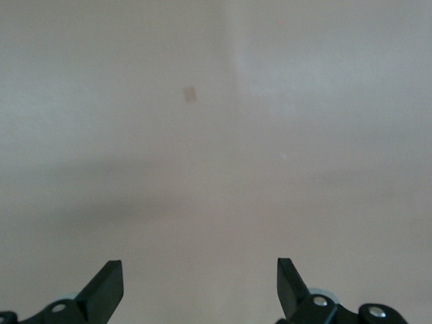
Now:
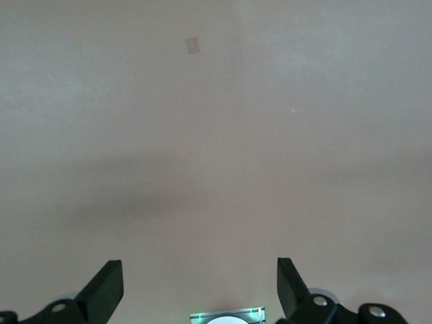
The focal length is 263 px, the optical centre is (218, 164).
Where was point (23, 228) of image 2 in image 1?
[8, 269]
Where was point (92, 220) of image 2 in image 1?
[82, 260]
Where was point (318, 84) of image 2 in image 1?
[307, 133]
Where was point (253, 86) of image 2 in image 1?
[246, 133]
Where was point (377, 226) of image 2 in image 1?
[362, 265]
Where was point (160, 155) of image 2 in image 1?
[154, 196]
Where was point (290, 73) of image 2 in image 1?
[281, 122]
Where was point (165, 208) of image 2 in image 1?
[157, 248]
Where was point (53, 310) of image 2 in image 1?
on the gripper
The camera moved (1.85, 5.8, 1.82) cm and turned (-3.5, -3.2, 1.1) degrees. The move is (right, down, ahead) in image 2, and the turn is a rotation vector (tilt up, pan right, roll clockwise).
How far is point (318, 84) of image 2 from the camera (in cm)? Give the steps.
Same point in image 1: (307, 133)
Lens distortion: small
Without the rotation = (307, 133) rotated by (3.5, 3.2, -1.1) degrees = (324, 114)
Parallax in y = 114 - 84 = 30 px
Pixels from centre = 114 - 164 = -50 px
Depth = (focal length × move down - pixels from centre × move ahead) / parallax = (263 × 5.8 - (-50) × 1.82) / 30 = (1525.4 - (-91)) / 30 = 1616.4 / 30 = 53.9 cm
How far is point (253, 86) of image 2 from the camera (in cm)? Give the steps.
Same point in image 1: (246, 133)
Lens distortion: small
Without the rotation = (246, 133) rotated by (3.5, 3.2, -1.1) degrees = (261, 116)
Parallax in y = 116 - 86 = 30 px
Pixels from centre = 116 - 164 = -48 px
Depth = (focal length × move down - pixels from centre × move ahead) / parallax = (263 × 5.8 - (-48) × 1.82) / 30 = (1525.4 - (-87.36)) / 30 = 1612.76 / 30 = 53.8 cm
